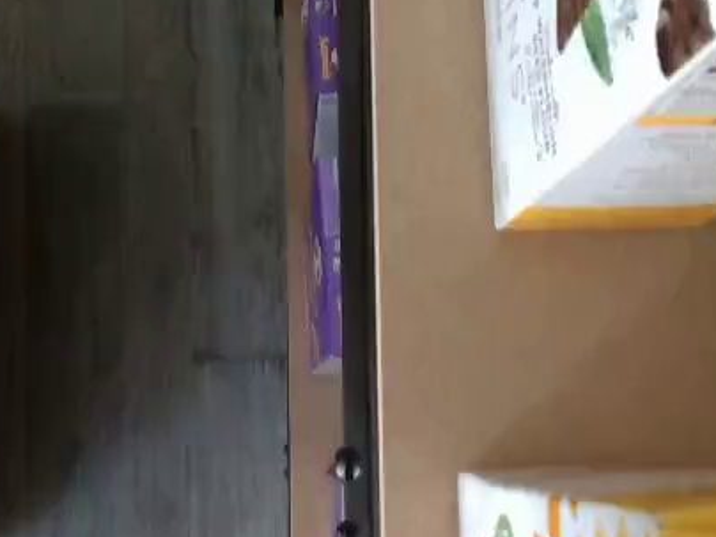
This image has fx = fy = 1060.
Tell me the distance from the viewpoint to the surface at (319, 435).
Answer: roughly 90.8 cm
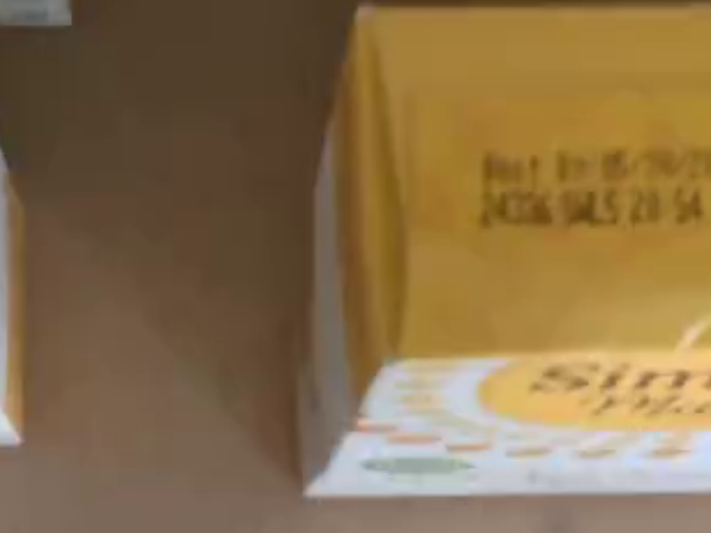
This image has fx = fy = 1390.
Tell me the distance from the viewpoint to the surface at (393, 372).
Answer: roughly 16.5 cm
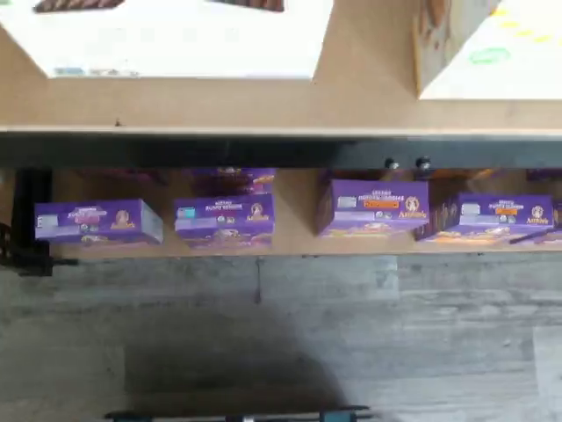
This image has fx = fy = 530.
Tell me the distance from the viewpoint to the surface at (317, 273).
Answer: roughly 101.3 cm
